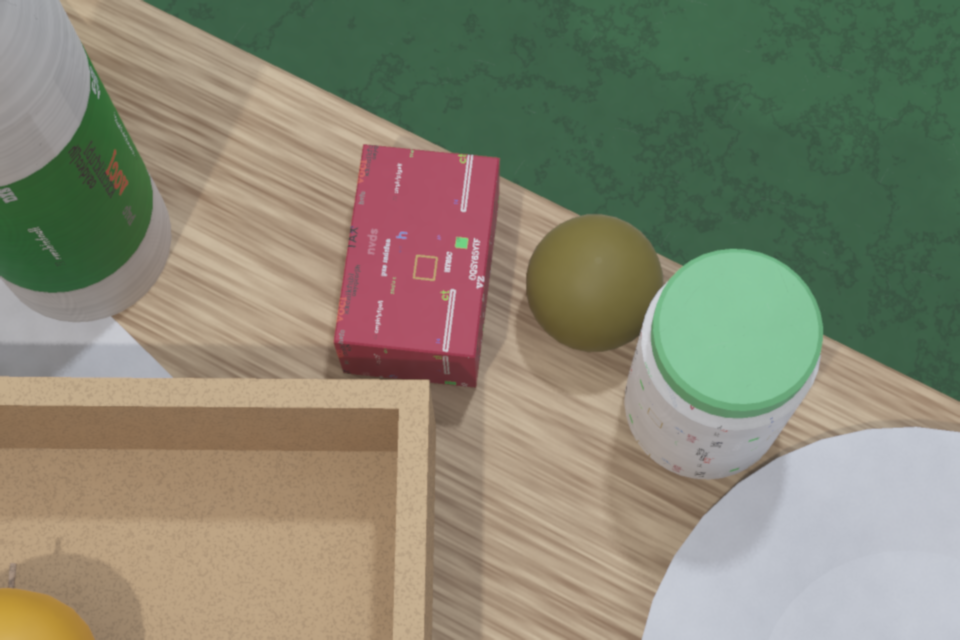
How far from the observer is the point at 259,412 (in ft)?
2.040

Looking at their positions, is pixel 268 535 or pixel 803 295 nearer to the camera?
pixel 803 295

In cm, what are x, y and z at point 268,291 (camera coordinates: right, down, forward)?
(-9.1, -1.2, 70.7)

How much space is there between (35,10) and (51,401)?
0.159 m

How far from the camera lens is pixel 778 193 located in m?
1.549

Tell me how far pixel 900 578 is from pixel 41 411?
0.346 m

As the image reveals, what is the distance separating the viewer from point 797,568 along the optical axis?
0.662 metres

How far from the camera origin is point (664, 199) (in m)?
1.548

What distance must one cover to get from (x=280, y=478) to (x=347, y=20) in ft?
3.269

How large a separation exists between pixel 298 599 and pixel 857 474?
232mm

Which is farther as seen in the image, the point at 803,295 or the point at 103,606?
the point at 103,606

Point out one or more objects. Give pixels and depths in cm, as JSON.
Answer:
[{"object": "jar", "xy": [722, 363], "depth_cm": 58.1}, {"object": "ball", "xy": [593, 282], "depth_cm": 64.8}]

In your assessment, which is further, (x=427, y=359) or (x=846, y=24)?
(x=846, y=24)

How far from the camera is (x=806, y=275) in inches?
59.99

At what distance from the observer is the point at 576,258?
2.137ft

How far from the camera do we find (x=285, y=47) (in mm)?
1600

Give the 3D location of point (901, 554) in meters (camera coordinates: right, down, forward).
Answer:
(0.171, 0.095, 0.666)

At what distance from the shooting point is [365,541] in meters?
0.671
